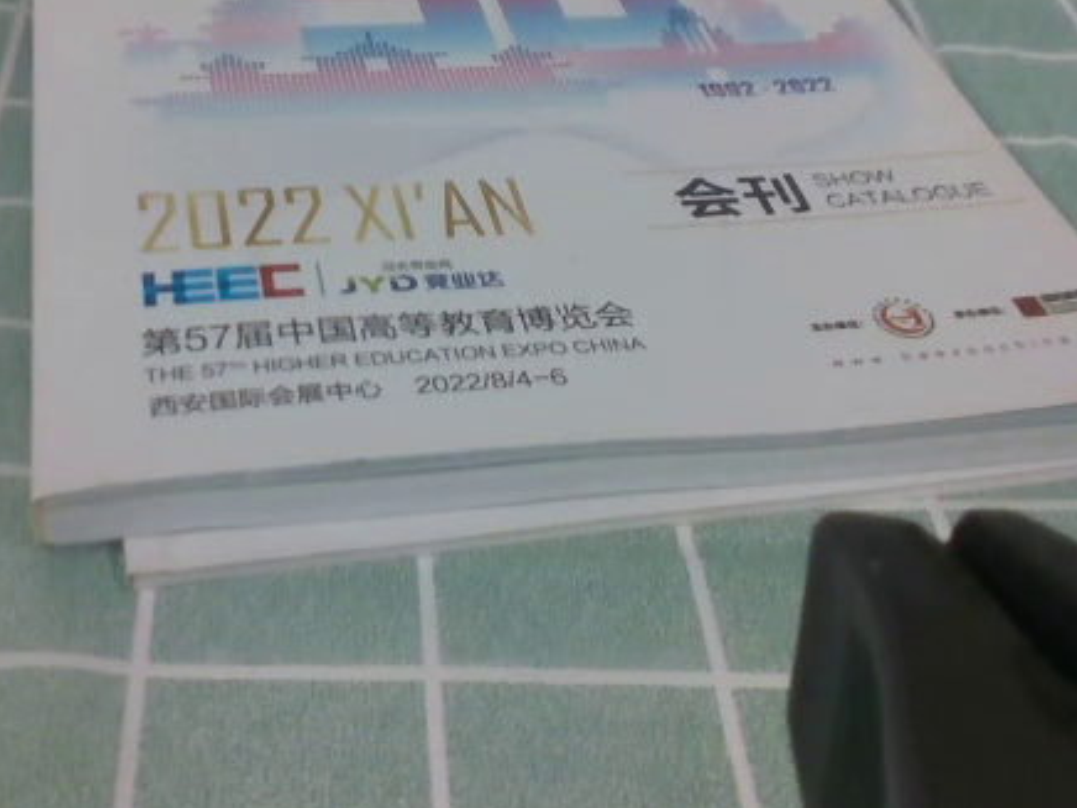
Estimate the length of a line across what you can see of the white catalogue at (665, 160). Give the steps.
Real size ≈ 21.9 cm
Edges: (34, 177), (1007, 151)
Apparent size = √((1007 - 34)² + (177 - 151)²) = 973 px
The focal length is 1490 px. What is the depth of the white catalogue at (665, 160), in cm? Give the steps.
Distance = focal length · real size / apparent size = 1490 · 21.9 / 973 = 33.5 cm
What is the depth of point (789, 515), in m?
0.285
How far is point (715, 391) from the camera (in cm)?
28.3
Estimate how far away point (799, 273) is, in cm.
31.0
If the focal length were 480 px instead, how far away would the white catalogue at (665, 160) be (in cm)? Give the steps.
Distance = focal length · real size / apparent size = 480 · 21.9 / 973 = 10.8 cm
